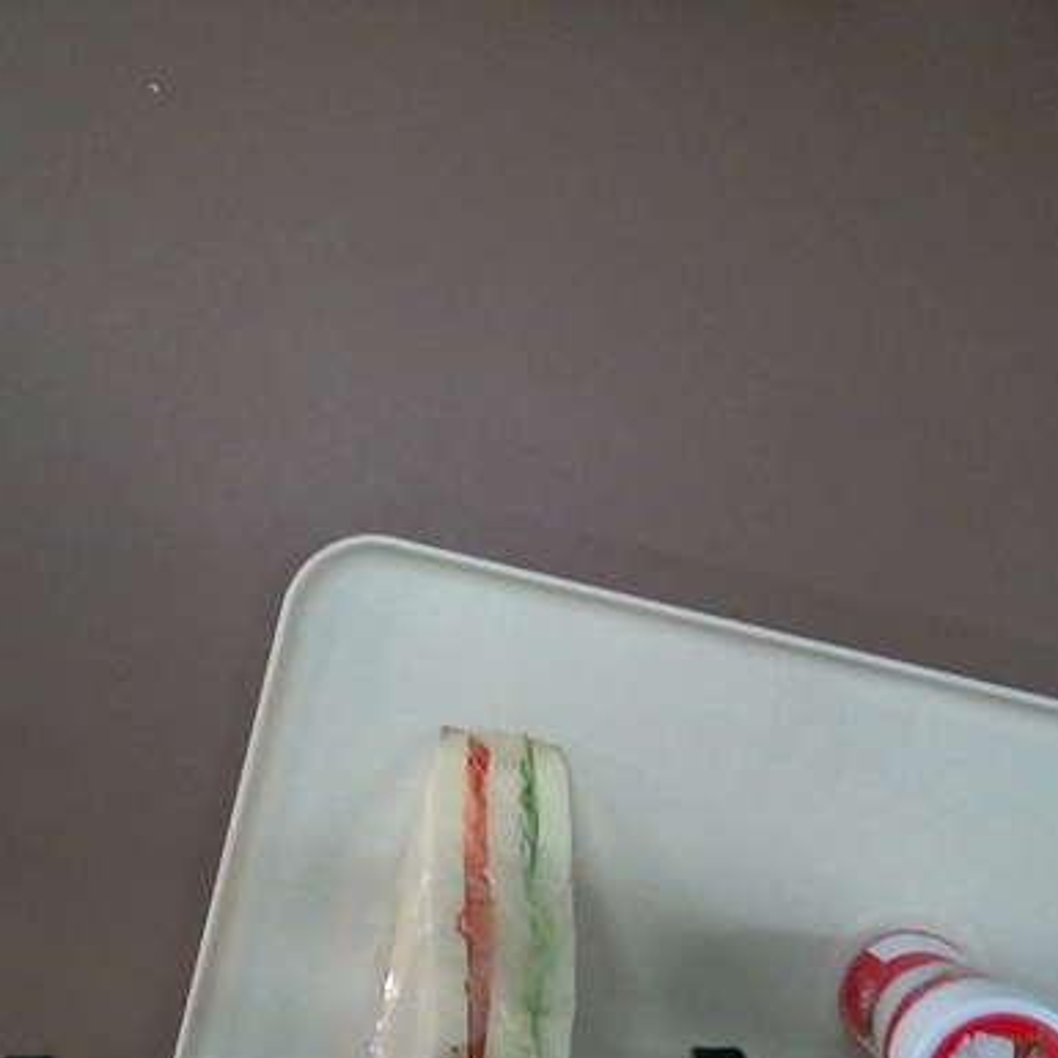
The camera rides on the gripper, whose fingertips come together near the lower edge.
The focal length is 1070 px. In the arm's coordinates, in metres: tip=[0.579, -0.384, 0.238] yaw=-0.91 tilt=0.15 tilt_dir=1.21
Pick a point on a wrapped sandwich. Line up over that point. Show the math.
Wrapped sandwich: pixel (482, 949)
Going straight down, the gripper lands at: (456, 807)
Error right in the picture ≈ 0.010 m
Error up in the picture ≈ -0.037 m
Picture right, in the arm's axes = (cos(yaw), sin(yaw)) = (cos(-0.91), sin(-0.91)) = (0.614, -0.790)
Picture up, in the arm's axes = (-sin(yaw), cos(yaw)) = (0.790, 0.614)
Move = error right × picture right + error up × picture up = 0.010 × (0.614, -0.790) + (-0.037) × (0.790, 0.614) = (-0.023, -0.031) m
New position = tip + move = (0.579, -0.384) + (-0.023, -0.031) = (0.556, -0.415) m
Length of the move = √((-0.023)² + (-0.031)²) = 0.039 m
Already lined up (within 0.02 m)? 0.039 ≥ 0.02, so no
